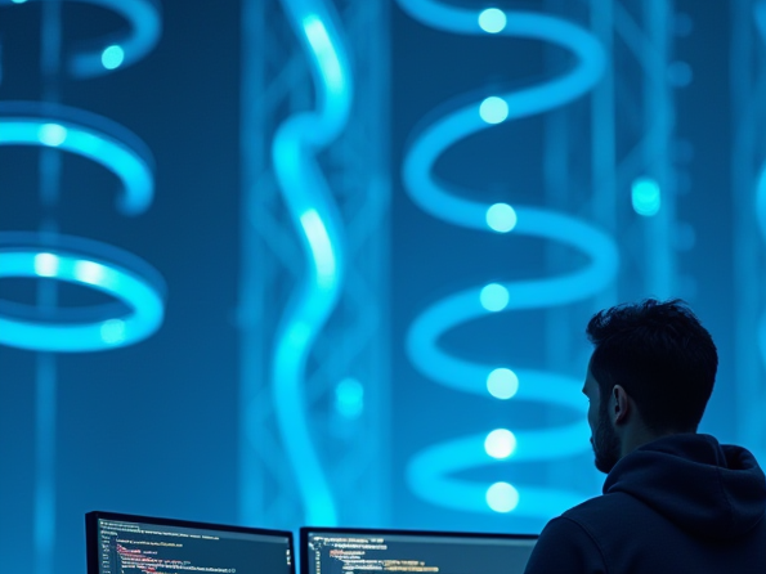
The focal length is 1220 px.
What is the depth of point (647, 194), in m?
4.25
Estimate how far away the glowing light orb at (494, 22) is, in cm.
415.6
